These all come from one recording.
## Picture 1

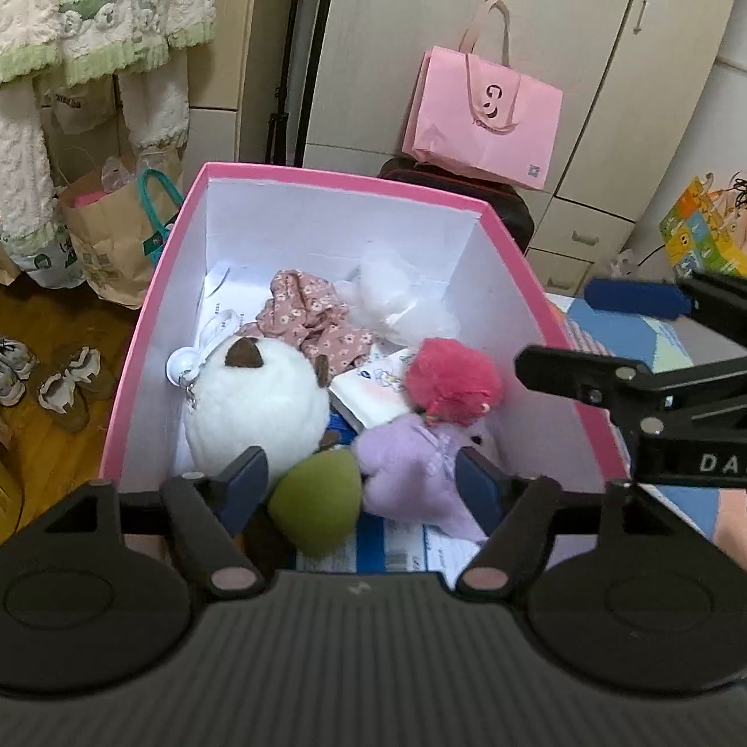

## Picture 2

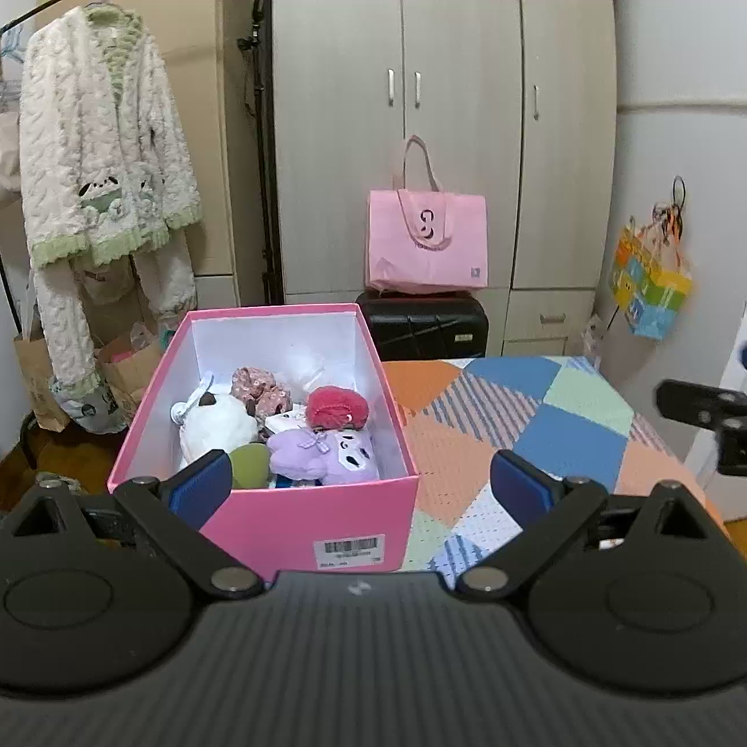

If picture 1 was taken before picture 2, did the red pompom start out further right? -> Yes.
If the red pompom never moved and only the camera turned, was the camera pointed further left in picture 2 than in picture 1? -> No.
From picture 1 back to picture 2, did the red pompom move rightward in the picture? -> No.
